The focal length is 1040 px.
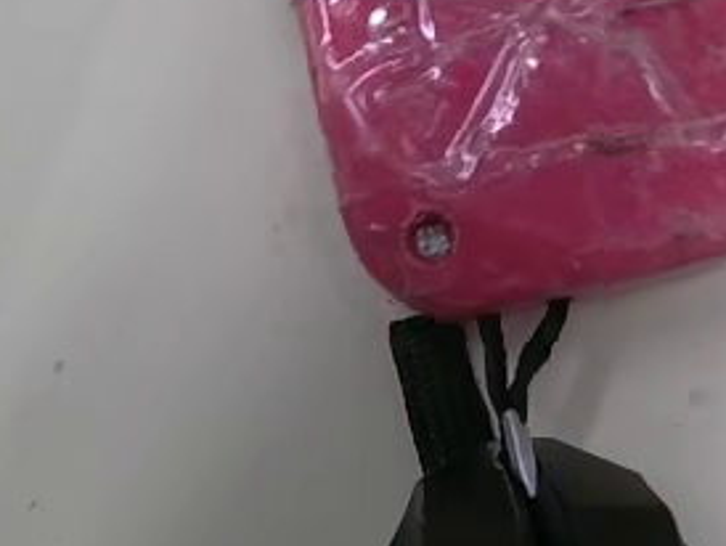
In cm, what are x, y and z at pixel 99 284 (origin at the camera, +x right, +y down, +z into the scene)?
(-2.8, 0.2, 11.3)

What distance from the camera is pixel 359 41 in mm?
94

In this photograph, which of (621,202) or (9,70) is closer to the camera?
(621,202)

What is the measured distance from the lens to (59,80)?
11.6 cm

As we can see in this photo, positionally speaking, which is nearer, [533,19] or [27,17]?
[533,19]

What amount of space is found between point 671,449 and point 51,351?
2.59 inches

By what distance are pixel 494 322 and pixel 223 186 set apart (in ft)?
0.10

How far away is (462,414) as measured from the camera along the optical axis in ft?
0.33

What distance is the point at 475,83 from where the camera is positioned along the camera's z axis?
0.09 m

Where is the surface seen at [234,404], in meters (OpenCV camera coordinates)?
(-0.013, 0.014, 0.109)

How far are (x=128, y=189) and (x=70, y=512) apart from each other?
35mm

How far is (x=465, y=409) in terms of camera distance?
0.10 meters

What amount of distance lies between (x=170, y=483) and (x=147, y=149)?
0.04 meters

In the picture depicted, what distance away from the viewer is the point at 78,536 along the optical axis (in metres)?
0.11

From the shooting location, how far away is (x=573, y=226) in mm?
90

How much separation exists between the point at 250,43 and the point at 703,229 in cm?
5.1

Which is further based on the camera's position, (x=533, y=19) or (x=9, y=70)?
(x=9, y=70)

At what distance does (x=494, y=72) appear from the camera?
0.302 ft

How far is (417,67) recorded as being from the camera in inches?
3.67

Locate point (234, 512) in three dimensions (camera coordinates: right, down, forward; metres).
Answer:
(-0.013, 0.025, 0.108)
